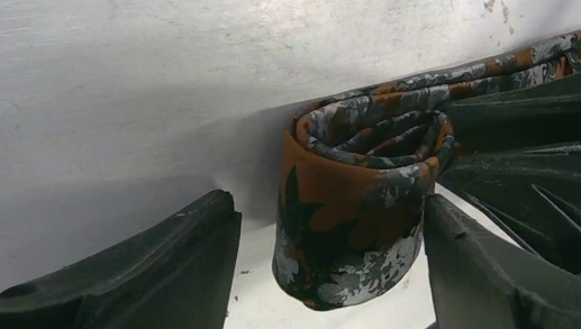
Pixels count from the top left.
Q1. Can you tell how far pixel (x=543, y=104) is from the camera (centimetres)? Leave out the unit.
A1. 19.2

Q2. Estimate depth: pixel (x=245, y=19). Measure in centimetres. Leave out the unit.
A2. 13.9

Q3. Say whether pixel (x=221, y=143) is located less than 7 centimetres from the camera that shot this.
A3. no

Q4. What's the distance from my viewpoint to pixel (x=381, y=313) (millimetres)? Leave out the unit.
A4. 273

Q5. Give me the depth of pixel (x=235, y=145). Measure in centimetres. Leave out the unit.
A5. 15.8

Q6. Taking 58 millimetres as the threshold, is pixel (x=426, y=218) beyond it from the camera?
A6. yes

